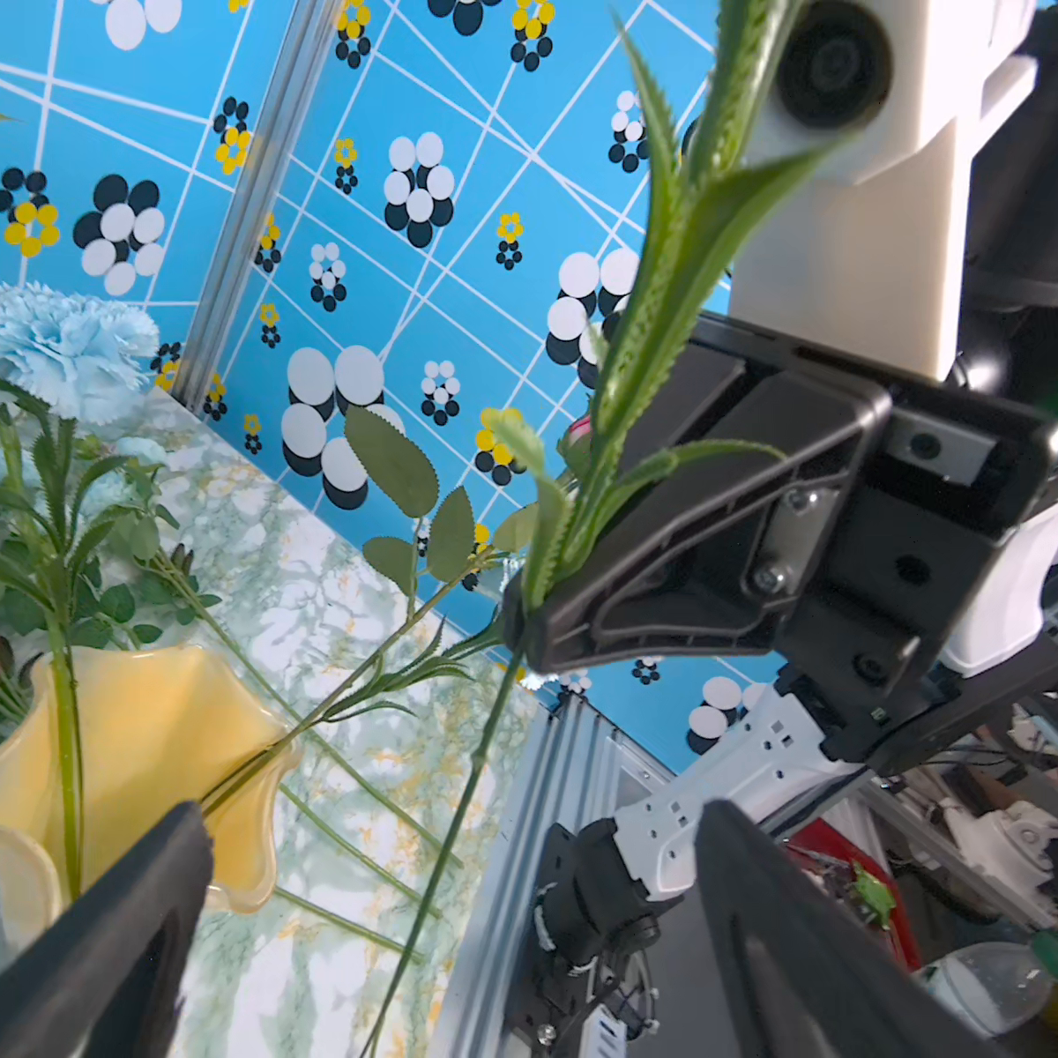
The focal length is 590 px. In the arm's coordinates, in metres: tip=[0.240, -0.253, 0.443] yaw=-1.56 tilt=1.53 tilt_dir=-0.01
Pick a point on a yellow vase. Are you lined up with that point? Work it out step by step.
Yellow vase: pixel (136, 733)
Going straight down, the gripper lands: below the picture
Gap right in the picture ≈ -0.064 m
Gap up in the picture ≈ 0.176 m
Picture right, in the arm's axes = (cos(yaw), sin(yaw)) = (cos(-1.56), sin(-1.56)) = (0.011, -1.000)
Picture up, in the arm's axes = (-sin(yaw), cos(yaw)) = (1.000, 0.011)
Move = gap right · picture right + gap up · picture up = -0.064 · (0.011, -1.000) + 0.176 · (1.000, 0.011) = (0.175, 0.066) m
New position = tip + move = (0.240, -0.253) + (0.175, 0.066) = (0.415, -0.187) m
Distance to move = √(0.175² + 0.066²) = 0.187 m
Lined up (within 0.02 m)? 0.187 ≥ 0.02, so no
